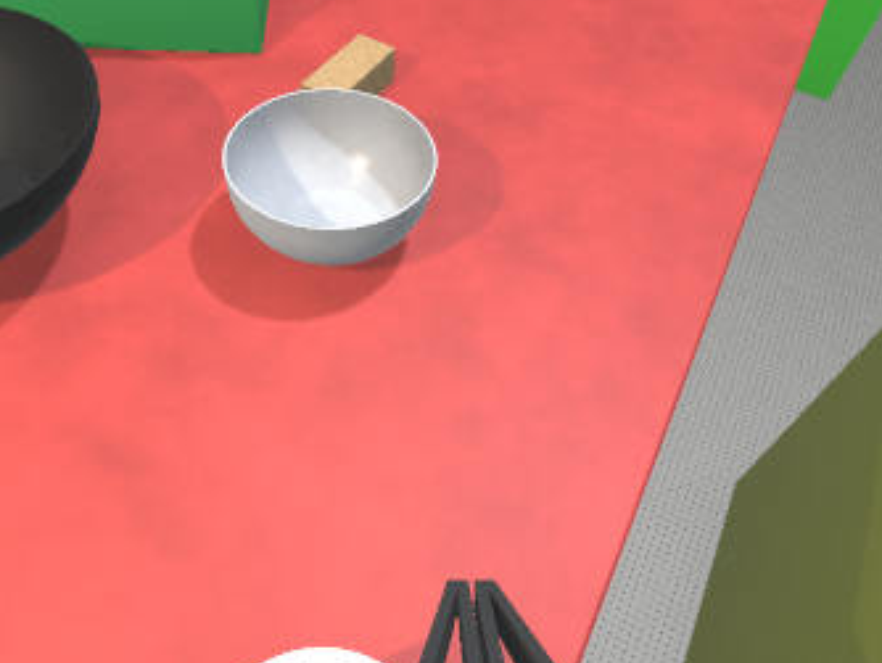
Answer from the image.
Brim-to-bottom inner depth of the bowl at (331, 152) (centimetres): 4.6
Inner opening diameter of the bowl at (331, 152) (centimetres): 9.9
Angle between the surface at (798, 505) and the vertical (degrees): 0
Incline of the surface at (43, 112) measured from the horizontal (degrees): 49
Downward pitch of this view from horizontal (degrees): 53
